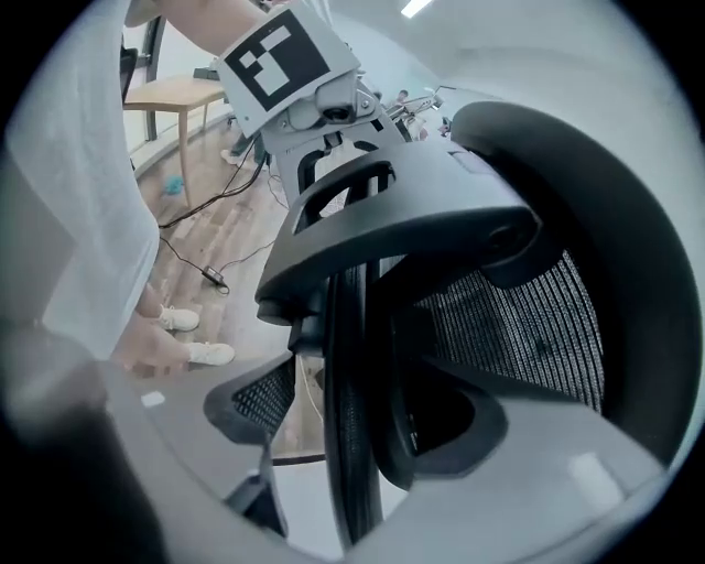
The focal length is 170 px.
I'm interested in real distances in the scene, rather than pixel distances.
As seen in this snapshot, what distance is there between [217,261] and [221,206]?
0.535 meters

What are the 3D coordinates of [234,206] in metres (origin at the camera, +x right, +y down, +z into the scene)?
(-1.008, -0.588, 1.152)

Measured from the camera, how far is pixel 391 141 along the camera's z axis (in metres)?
0.120

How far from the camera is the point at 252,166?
55.24 inches

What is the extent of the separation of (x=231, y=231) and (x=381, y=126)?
1354 mm

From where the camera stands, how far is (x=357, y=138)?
12.2 cm

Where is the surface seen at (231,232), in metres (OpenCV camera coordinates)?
(-0.918, -0.327, 1.058)

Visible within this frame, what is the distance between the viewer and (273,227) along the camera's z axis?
128.3 cm

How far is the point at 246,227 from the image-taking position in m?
1.143

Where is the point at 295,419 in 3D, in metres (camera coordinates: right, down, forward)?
(-0.345, 0.840, 0.769)

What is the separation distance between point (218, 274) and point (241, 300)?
8.90 inches

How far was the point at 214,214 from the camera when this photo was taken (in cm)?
102.8

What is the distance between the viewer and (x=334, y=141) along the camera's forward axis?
130mm

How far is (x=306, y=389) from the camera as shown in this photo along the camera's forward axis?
889 mm

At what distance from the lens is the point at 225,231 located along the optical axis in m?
1.031
